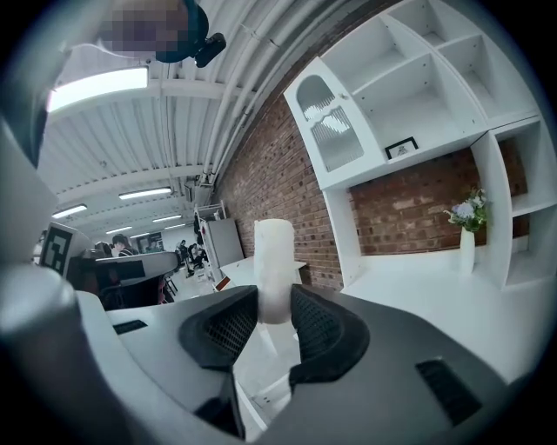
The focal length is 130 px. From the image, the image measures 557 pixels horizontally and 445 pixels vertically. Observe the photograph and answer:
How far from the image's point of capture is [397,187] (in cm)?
53.1

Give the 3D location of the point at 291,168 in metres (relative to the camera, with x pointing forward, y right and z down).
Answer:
(1.113, 0.122, -0.445)

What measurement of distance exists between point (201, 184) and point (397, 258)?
332.1 centimetres

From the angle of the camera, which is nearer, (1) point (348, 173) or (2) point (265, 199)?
(1) point (348, 173)

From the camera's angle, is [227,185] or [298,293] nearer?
[298,293]

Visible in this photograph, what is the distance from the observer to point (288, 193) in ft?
3.93

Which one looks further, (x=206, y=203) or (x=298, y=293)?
(x=206, y=203)

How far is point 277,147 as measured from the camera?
1.20 metres

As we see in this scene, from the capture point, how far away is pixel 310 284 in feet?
3.86

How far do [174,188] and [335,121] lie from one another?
4.03 m

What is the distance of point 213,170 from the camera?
2.29m

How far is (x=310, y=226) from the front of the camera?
1.07 metres

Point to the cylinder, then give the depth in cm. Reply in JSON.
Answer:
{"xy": [274, 261], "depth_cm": 9.9}

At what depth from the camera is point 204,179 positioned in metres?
2.48

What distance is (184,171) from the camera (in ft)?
7.48

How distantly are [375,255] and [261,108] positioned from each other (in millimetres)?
1787

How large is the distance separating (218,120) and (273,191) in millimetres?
1064

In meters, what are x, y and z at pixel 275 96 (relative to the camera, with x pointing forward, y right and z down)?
(1.055, -0.019, -1.245)
